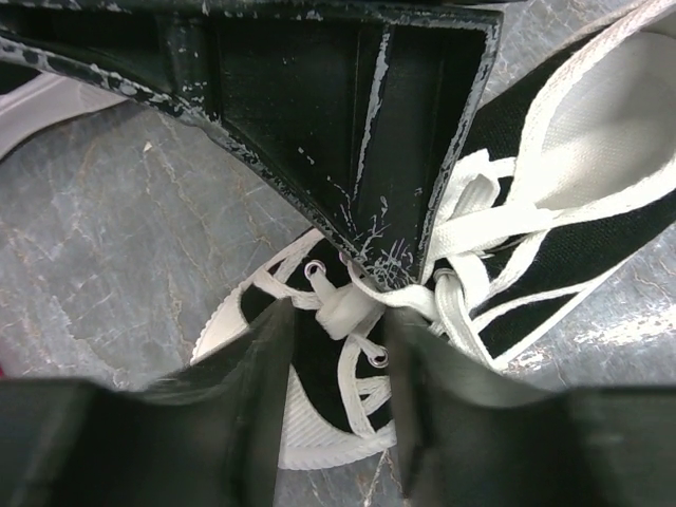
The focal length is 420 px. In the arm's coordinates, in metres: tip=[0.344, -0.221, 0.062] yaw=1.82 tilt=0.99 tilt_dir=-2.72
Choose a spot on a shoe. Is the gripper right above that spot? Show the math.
Shoe: pixel (562, 185)
Spot straight below the gripper: (341, 306)
Offset right in the picture ≈ 0.079 m
Offset up in the picture ≈ 0.044 m
Picture right, in the arm's axes = (cos(yaw), sin(yaw)) = (cos(1.82), sin(1.82)) = (-0.247, 0.969)
Picture up, in the arm's axes = (-sin(yaw), cos(yaw)) = (-0.969, -0.247)
Move = offset right · picture right + offset up · picture up = 0.079 · (-0.247, 0.969) + 0.044 · (-0.969, -0.247) = (-0.062, 0.066) m
Target = tip + move = (0.344, -0.221) + (-0.062, 0.066) = (0.282, -0.155) m
Length of the move = √((-0.062)² + 0.066²) = 0.091 m
Lined up (within 0.02 m)? 0.091 ≥ 0.02, so no
